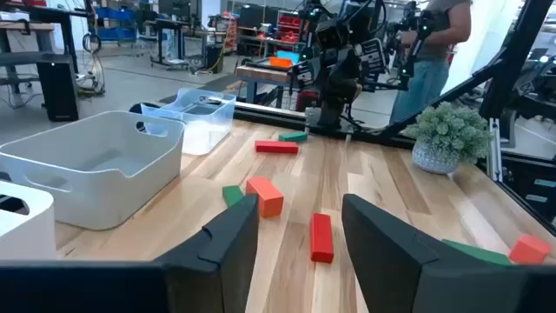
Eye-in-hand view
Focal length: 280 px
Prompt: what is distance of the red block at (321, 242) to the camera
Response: approximately 32.9 cm

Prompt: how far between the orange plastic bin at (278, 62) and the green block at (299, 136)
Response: approximately 131.4 cm

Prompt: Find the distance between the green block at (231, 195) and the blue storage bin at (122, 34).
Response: approximately 585.4 cm

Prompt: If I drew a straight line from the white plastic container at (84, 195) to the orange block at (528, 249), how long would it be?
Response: approximately 52.4 cm

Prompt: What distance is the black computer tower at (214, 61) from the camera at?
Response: approximately 487.4 cm

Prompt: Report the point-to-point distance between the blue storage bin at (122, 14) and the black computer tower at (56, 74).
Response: approximately 293.2 cm

